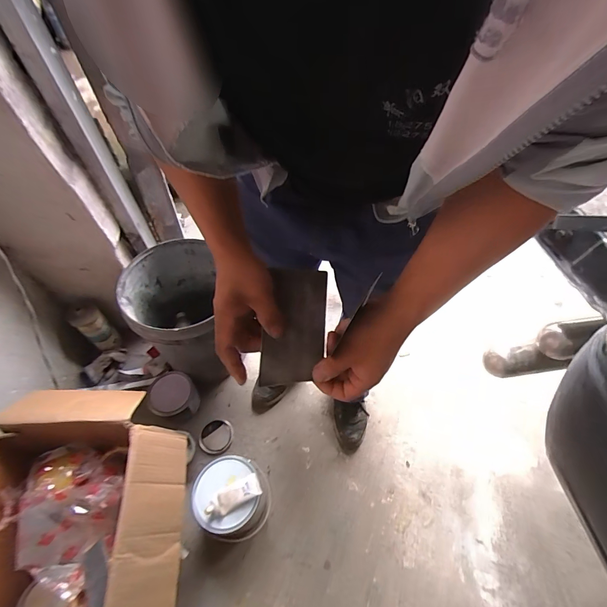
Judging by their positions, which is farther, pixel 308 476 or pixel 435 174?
pixel 308 476

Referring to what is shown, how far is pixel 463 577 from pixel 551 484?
0.37 m

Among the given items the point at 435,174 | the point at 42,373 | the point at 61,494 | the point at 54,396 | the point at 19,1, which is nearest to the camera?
the point at 435,174

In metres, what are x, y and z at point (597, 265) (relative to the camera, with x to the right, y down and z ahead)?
(0.496, -0.064, 0.563)

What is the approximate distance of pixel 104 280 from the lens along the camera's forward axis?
103.4 cm

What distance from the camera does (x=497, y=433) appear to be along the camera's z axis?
1.02m

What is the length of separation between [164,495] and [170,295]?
1.998 feet

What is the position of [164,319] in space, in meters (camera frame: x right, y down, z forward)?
(-0.460, 0.052, 1.102)

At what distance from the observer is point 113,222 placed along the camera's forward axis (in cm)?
86.9

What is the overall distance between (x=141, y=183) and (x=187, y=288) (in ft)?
1.12

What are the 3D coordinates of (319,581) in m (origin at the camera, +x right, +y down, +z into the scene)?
(0.039, 0.681, 0.817)

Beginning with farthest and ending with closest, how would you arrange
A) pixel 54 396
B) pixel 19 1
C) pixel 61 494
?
pixel 54 396 > pixel 61 494 > pixel 19 1

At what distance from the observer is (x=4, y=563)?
0.66m

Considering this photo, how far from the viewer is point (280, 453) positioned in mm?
986

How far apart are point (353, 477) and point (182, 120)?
0.96 m

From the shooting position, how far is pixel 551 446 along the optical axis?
52.7cm

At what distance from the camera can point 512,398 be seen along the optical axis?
1056 mm

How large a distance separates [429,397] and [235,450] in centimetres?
63.9

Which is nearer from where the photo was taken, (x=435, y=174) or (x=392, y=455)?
(x=435, y=174)

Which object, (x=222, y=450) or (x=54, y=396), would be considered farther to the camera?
(x=222, y=450)

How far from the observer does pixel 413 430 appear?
1.03 m

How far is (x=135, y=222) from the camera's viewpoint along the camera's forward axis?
3.051 feet

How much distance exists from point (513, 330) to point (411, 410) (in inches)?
25.13
